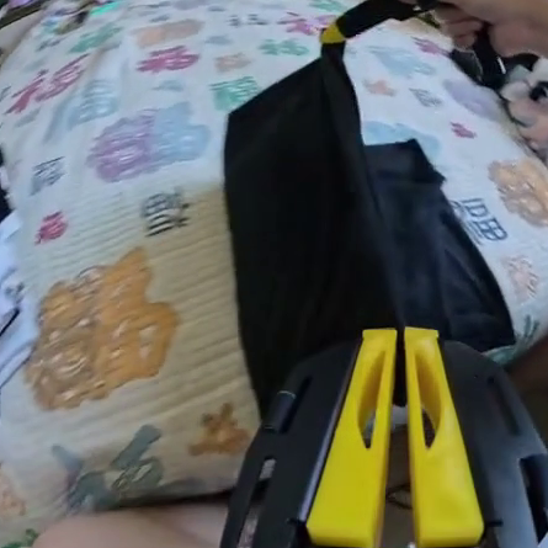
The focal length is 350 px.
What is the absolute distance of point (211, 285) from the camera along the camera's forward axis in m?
0.36

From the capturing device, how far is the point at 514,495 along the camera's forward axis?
0.05 meters

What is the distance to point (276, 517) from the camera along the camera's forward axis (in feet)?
0.20

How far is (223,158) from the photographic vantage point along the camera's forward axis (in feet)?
1.49

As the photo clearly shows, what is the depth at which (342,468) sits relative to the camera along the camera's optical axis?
2.65 inches

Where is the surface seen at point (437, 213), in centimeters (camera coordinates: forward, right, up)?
(38.7, 19.4, 7.8)

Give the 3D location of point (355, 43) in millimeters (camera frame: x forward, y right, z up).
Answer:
(679, 137, 518)

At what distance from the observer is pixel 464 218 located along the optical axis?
412 millimetres

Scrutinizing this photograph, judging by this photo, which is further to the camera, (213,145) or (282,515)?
(213,145)

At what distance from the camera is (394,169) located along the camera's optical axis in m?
0.41

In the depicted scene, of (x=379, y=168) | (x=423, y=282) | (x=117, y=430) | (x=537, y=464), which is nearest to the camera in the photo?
(x=537, y=464)

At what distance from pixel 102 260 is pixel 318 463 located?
1.267 feet

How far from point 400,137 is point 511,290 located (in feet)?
0.95

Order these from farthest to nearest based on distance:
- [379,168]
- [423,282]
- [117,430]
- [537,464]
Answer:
[379,168] > [423,282] > [117,430] > [537,464]

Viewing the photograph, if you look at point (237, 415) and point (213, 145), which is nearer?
point (237, 415)

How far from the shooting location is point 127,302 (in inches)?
14.10

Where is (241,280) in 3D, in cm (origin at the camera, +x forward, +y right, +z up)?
(34.3, -3.1, -0.6)

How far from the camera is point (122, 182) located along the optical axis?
17.57 inches

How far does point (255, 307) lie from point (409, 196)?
8.91 inches

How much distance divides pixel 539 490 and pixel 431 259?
33.8 centimetres

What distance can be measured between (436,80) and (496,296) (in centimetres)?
52.3

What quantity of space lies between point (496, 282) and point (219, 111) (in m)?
0.47

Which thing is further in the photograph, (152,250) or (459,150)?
(459,150)
